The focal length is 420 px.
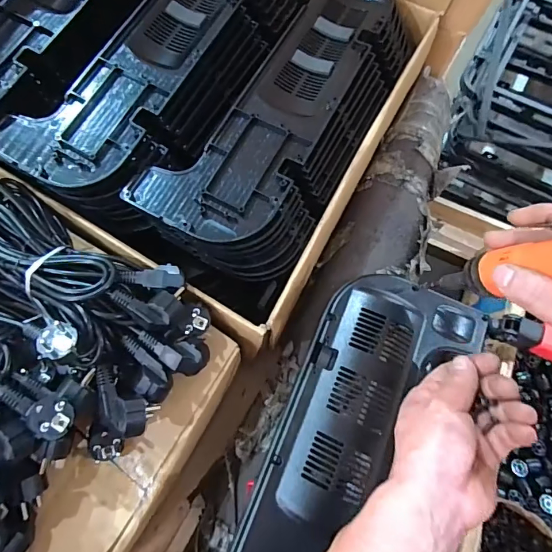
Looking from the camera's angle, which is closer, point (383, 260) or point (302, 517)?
point (302, 517)

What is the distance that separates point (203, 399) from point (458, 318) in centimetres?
30.5

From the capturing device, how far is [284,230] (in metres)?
0.500

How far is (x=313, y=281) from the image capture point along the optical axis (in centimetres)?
60.1

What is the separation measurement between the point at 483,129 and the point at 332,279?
850mm

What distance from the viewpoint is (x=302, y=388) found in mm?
484

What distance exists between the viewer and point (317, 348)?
49.7 centimetres

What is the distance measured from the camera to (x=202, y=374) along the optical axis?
0.456 metres

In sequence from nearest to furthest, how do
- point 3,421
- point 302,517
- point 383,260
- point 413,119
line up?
point 3,421
point 302,517
point 383,260
point 413,119

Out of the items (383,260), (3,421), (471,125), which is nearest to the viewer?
(3,421)

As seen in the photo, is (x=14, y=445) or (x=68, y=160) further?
(x=68, y=160)

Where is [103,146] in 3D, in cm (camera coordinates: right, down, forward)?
(-20.4, -15.3, 45.7)

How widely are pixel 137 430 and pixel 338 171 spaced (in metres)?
0.381

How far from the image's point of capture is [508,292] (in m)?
0.339

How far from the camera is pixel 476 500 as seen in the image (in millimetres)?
370

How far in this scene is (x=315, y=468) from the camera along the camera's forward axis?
17.92 inches

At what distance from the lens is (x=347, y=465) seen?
0.455 meters

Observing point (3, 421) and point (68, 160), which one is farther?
point (68, 160)

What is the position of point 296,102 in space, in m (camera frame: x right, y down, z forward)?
(0.027, -0.225, 0.520)

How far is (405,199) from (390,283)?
0.161m

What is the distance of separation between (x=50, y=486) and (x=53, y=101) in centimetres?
44.4

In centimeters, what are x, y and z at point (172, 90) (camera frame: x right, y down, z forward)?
(-12.8, -23.0, 47.8)

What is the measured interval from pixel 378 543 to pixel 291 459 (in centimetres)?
12.2
